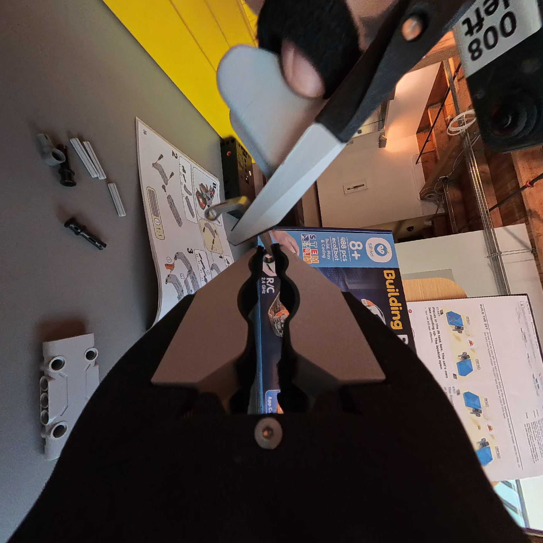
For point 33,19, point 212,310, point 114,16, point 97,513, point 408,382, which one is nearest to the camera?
point 97,513

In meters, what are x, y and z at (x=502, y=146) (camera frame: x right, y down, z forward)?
(0.130, -0.071, 0.132)

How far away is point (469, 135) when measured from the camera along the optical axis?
4.00 m

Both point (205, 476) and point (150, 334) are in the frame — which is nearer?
point (205, 476)

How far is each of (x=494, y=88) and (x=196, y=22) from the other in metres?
0.22

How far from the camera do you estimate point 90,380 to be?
13.5 cm

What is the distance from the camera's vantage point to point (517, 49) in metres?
0.11

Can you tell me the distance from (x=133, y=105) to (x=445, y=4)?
0.22 m

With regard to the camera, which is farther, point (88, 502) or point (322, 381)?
point (322, 381)

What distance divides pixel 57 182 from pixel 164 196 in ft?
0.27

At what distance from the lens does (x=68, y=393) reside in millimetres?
125

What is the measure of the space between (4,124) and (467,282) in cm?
495.9

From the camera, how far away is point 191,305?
9.0 cm

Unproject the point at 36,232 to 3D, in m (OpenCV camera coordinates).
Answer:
(-0.125, -0.021, 0.126)

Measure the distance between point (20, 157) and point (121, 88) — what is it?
0.364ft

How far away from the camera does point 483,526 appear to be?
0.04m

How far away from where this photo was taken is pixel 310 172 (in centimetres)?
9.8

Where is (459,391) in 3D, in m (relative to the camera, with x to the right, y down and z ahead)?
(0.314, 0.200, 0.397)

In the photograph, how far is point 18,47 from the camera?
12.8cm

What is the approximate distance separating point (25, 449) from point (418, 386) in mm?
169

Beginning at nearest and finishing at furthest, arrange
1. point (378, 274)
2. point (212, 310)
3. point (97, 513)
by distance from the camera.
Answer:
1. point (97, 513)
2. point (212, 310)
3. point (378, 274)

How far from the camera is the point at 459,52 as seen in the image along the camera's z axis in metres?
0.13

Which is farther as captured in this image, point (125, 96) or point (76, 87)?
point (125, 96)
